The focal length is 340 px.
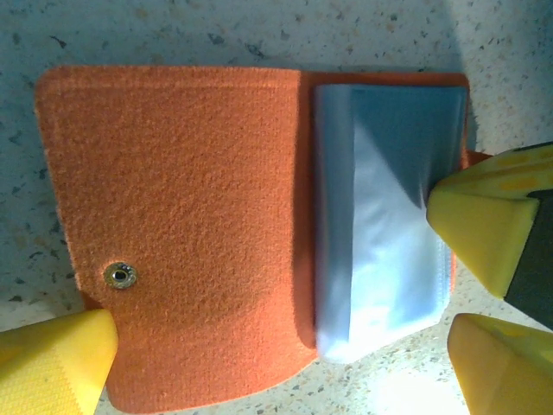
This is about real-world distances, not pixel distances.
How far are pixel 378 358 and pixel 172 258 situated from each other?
0.108 m

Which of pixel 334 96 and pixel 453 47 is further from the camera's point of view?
pixel 453 47

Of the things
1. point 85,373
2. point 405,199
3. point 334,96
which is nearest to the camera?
point 85,373

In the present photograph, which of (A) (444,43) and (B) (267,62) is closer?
(B) (267,62)

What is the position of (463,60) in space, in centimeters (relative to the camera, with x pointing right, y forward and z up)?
(7.4, 13.2, 5.8)

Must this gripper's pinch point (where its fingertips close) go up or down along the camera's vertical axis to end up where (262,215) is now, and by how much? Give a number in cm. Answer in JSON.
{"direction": "up", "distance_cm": 3.2}

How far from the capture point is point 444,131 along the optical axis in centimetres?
12.5

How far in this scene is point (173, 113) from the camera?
8.4 cm

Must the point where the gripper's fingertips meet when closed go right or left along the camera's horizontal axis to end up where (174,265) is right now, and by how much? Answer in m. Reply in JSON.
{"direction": "left", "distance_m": 0.030}

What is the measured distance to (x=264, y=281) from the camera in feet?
0.353

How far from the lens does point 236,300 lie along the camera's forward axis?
0.340ft

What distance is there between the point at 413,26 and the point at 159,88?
0.094 meters

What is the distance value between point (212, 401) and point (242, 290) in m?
0.040

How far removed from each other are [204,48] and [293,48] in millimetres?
28

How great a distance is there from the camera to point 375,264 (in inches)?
4.72

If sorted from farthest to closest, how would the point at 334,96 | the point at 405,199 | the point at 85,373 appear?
the point at 405,199 → the point at 334,96 → the point at 85,373

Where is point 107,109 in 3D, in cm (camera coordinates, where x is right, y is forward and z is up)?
(-3.9, 7.7, 2.3)

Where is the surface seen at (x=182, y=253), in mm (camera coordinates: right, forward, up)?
(-26, 94, -13)

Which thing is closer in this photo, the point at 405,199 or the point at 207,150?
the point at 207,150

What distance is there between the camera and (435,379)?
171mm

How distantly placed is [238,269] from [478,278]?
0.260 feet

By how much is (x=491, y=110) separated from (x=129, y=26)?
0.471 feet

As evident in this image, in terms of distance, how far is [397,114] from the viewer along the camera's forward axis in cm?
11.2

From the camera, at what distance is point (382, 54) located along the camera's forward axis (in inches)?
4.59

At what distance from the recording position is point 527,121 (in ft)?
0.511

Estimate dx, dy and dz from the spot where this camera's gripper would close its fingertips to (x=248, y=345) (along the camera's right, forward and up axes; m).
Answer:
(-0.010, 0.017, -0.011)

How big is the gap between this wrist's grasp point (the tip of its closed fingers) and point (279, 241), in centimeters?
2.7
